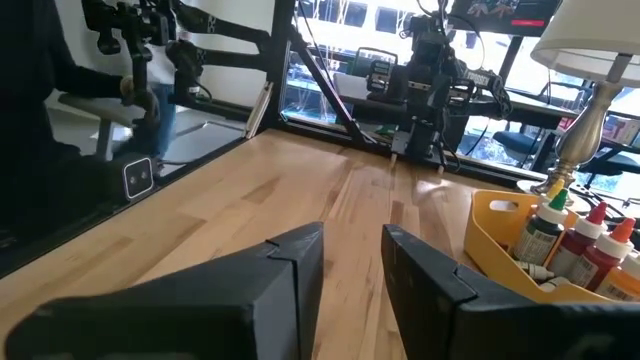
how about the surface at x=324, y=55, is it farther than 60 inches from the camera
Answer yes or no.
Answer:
no
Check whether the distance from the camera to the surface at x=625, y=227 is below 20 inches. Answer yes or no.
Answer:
yes
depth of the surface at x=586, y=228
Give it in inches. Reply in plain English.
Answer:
The estimated depth of the surface at x=586, y=228 from the camera is 14.0 inches.
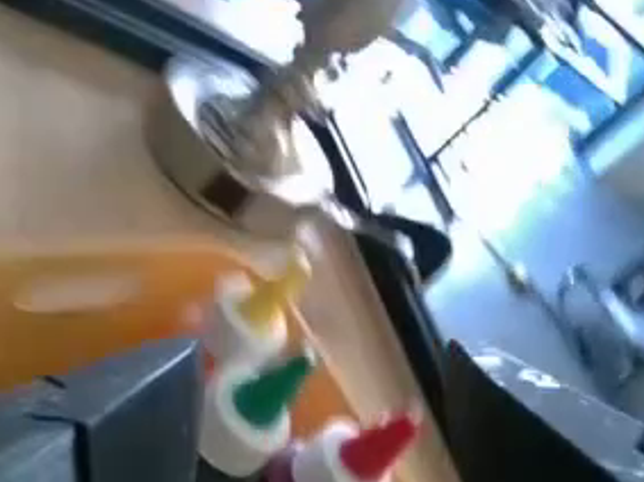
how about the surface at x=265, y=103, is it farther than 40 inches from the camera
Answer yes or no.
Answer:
no
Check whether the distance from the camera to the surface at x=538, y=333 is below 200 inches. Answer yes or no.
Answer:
yes
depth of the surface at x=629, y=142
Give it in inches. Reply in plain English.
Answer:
The estimated depth of the surface at x=629, y=142 from the camera is 151.3 inches.
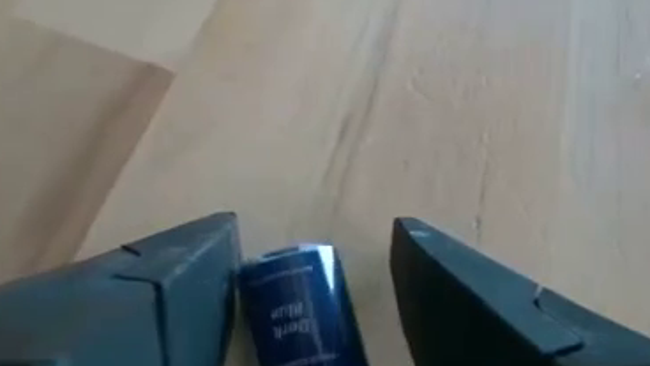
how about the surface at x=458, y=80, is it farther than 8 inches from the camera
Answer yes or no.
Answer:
no
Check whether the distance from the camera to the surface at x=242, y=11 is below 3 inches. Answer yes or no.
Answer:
no
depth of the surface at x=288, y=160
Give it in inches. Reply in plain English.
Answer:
The estimated depth of the surface at x=288, y=160 from the camera is 4.3 inches.
